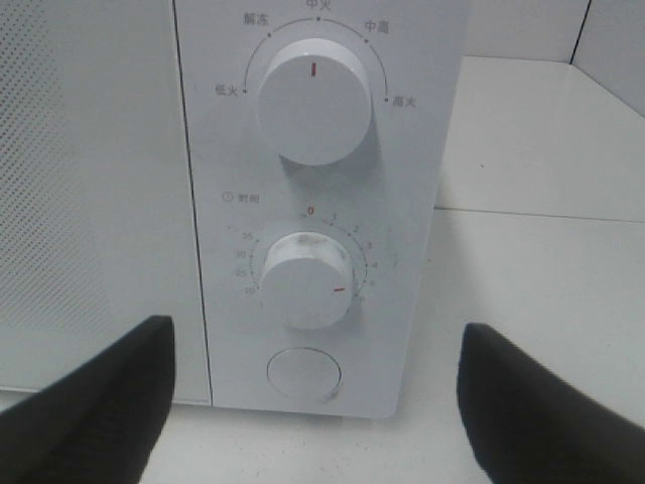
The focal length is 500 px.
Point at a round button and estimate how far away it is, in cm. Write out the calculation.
Position in the image: (303, 372)
Endpoints: (268, 369), (340, 379)
Apparent size = √((340 - 268)² + (379 - 369)²) = 73 px
True size ≈ 3.6 cm
Depth = focal length · true size / apparent size = 500 · 3.6 / 73 = 24.7 cm
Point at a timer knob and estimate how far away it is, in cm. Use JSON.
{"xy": [304, 279], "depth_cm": 19.2}
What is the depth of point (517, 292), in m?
0.38
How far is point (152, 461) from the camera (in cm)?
25.2
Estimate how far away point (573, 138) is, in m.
0.63
